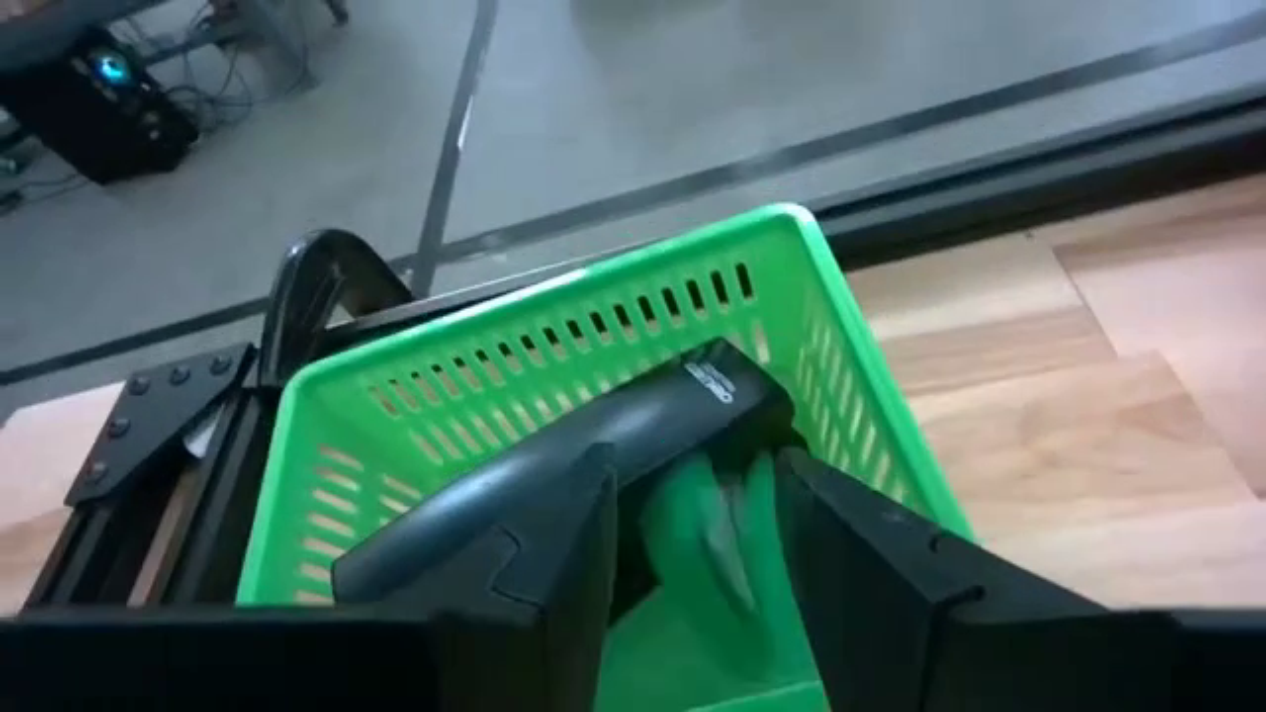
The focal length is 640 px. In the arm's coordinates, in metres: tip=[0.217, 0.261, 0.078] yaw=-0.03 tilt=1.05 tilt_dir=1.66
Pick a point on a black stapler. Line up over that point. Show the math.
Black stapler: pixel (663, 420)
Spot straight below the gripper: (720, 545)
Error right in the picture ≈ -0.010 m
Error up in the picture ≈ 0.025 m
Picture right, in the arm's axes = (cos(yaw), sin(yaw)) = (cos(-0.03), sin(-0.03)) = (1.000, -0.030)
Picture up, in the arm's axes = (-sin(yaw), cos(yaw)) = (0.030, 1.000)
Move = error right × picture right + error up × picture up = -0.010 × (1.000, -0.030) + 0.025 × (0.030, 1.000) = (-0.009, 0.025) m
Target = tip + move = (0.217, 0.261) + (-0.009, 0.025) = (0.208, 0.286) m
Length of the move = √((-0.009)² + 0.025²) = 0.027 m
Lined up to begin with (within 0.02 m)? 0.027 ≥ 0.02, so no
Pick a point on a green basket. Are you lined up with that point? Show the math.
Green basket: pixel (592, 339)
Spot straight below the gripper: (720, 545)
Error right in the picture ≈ -0.029 m
Error up in the picture ≈ 0.057 m
Picture right, in the arm's axes = (cos(yaw), sin(yaw)) = (cos(-0.03), sin(-0.03)) = (1.000, -0.030)
Picture up, in the arm's axes = (-sin(yaw), cos(yaw)) = (0.030, 1.000)
Move = error right × picture right + error up × picture up = -0.029 × (1.000, -0.030) + 0.057 × (0.030, 1.000) = (-0.027, 0.058) m
Target = tip + move = (0.217, 0.261) + (-0.027, 0.058) = (0.190, 0.319) m
Length of the move = √((-0.027)² + 0.058²) = 0.064 m
Lined up (within 0.02 m)? 0.064 ≥ 0.02, so no
